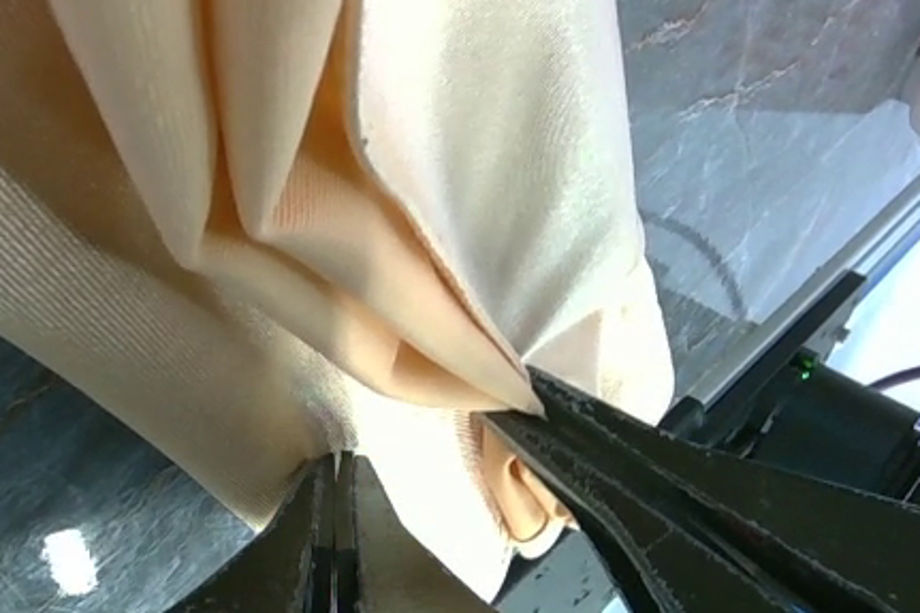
fingertips to the cloth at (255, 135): 79 mm
